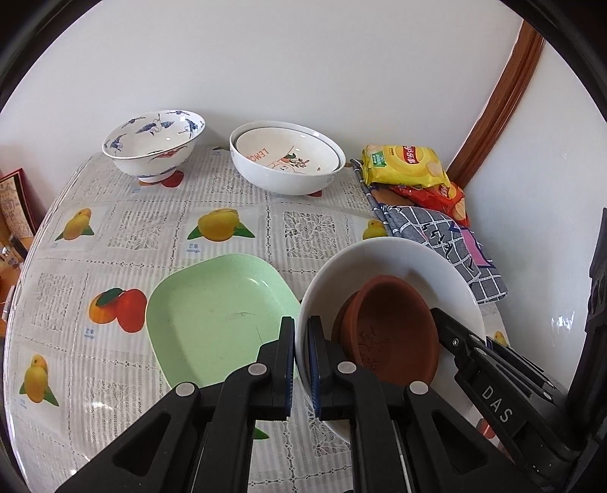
the point at (x=207, y=413) range from camera (centimetres) = 6.3
the point at (x=337, y=327)-to-point at (x=421, y=266) depth gap (centimetres) = 2.0
the point at (x=342, y=451) depth estimate (centimetres) = 18.1
d(the point at (x=337, y=327), the point at (x=207, y=413)) (centimetres) = 7.9
the point at (x=285, y=198) distance from lens (centimetres) = 36.9
measured distance the point at (x=421, y=266) to the point at (x=421, y=419) (centimetres) = 10.9
the point at (x=421, y=419) depth from viewpoint (centimetres) = 5.1
Euclidean the point at (x=285, y=198)–the point at (x=342, y=451) (centimetres) = 36.1
